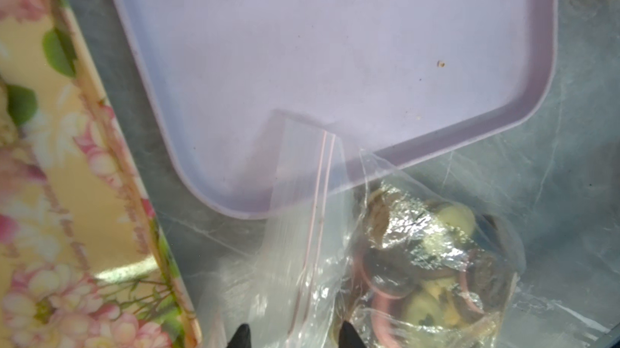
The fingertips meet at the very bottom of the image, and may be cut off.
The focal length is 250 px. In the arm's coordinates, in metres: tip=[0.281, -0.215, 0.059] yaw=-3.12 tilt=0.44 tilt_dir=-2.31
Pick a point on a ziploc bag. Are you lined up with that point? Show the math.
Ziploc bag: pixel (377, 255)
Spot straight below the gripper: (272, 282)
Offset right in the picture ≈ 0.056 m
Offset up in the picture ≈ 0.011 m
Picture right, in the arm's axes = (cos(yaw), sin(yaw)) = (cos(-3.12), sin(-3.12)) = (-1.000, -0.022)
Picture up, in the arm's axes = (-sin(yaw), cos(yaw)) = (0.022, -1.000)
Move = offset right * picture right + offset up * picture up = 0.056 * (-1.000, -0.022) + 0.011 * (0.022, -1.000) = (-0.056, -0.012) m
Goal = tip + move = (0.281, -0.215) + (-0.056, -0.012) = (0.225, -0.227) m
Length of the move = sqrt((-0.056)^2 + (-0.012)^2) = 0.057 m
Lined up (within 0.02 m)? 0.057 >= 0.02, so no
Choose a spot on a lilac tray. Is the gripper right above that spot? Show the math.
Lilac tray: pixel (407, 59)
Spot straight below the gripper: (272, 282)
Offset right in the picture ≈ 0.074 m
Offset up in the picture ≈ 0.109 m
Picture right, in the arm's axes = (cos(yaw), sin(yaw)) = (cos(-3.12), sin(-3.12)) = (-1.000, -0.022)
Picture up, in the arm's axes = (-sin(yaw), cos(yaw)) = (0.022, -1.000)
Move = offset right * picture right + offset up * picture up = 0.074 * (-1.000, -0.022) + 0.109 * (0.022, -1.000) = (-0.072, -0.111) m
Goal = tip + move = (0.281, -0.215) + (-0.072, -0.111) = (0.209, -0.326) m
Length of the move = sqrt((-0.072)^2 + (-0.111)^2) = 0.132 m
Lined up (within 0.02 m)? 0.132 >= 0.02, so no
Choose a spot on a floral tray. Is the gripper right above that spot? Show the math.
Floral tray: pixel (69, 324)
Spot straight below the gripper: (272, 282)
Offset right in the picture ≈ -0.088 m
Offset up in the picture ≈ -0.004 m
Picture right, in the arm's axes = (cos(yaw), sin(yaw)) = (cos(-3.12), sin(-3.12)) = (-1.000, -0.022)
Picture up, in the arm's axes = (-sin(yaw), cos(yaw)) = (0.022, -1.000)
Move = offset right * picture right + offset up * picture up = -0.088 * (-1.000, -0.022) + (-0.004) * (0.022, -1.000) = (0.088, 0.006) m
Goal = tip + move = (0.281, -0.215) + (0.088, 0.006) = (0.369, -0.209) m
Length of the move = sqrt(0.088^2 + 0.006^2) = 0.088 m
Lined up (within 0.02 m)? 0.088 >= 0.02, so no
